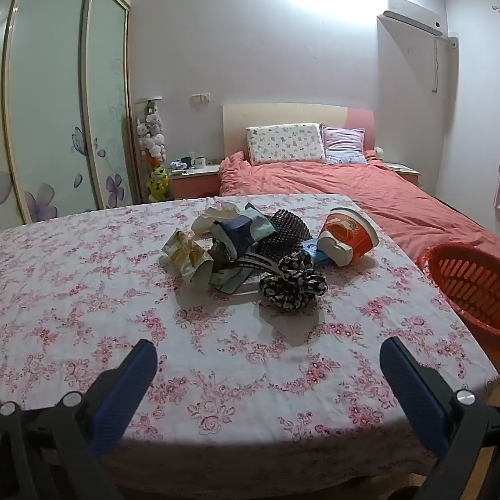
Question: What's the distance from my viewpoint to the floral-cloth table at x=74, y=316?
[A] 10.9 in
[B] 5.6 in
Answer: A

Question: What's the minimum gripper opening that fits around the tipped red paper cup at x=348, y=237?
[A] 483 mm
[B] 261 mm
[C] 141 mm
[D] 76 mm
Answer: D

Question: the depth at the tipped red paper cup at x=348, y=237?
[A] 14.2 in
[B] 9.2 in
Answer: A

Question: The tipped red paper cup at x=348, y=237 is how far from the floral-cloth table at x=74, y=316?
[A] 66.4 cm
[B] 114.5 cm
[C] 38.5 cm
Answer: C

